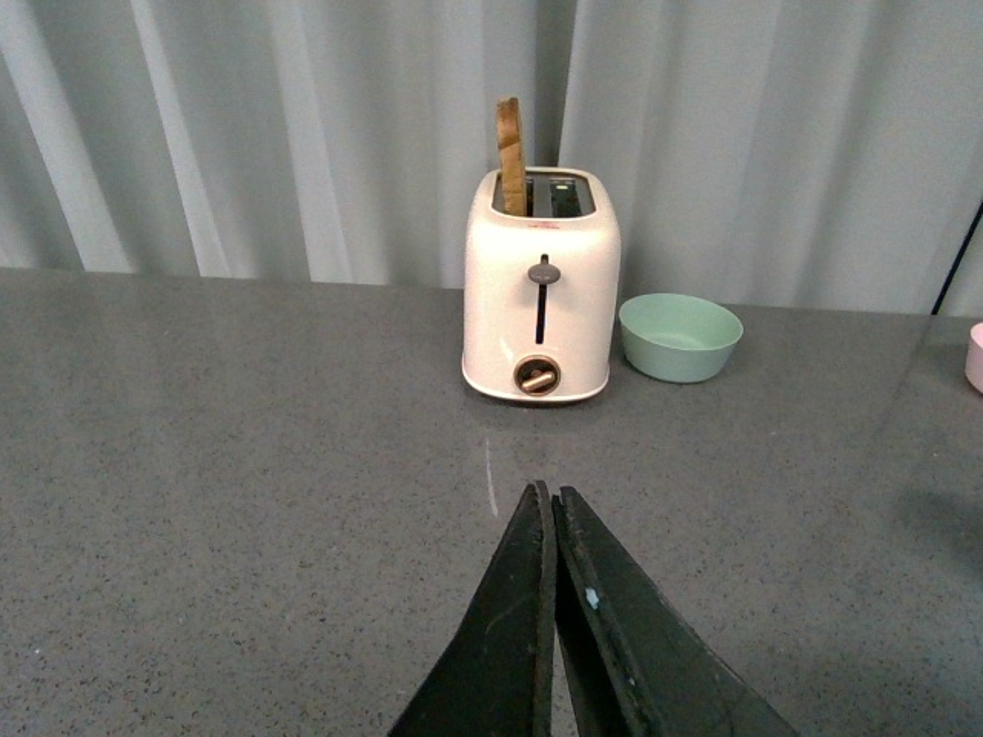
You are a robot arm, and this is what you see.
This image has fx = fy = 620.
grip width for the mint-green bowl - 11 centimeters
distance between the mint-green bowl at [691, 330] and the toaster at [541, 269] - 27 centimeters
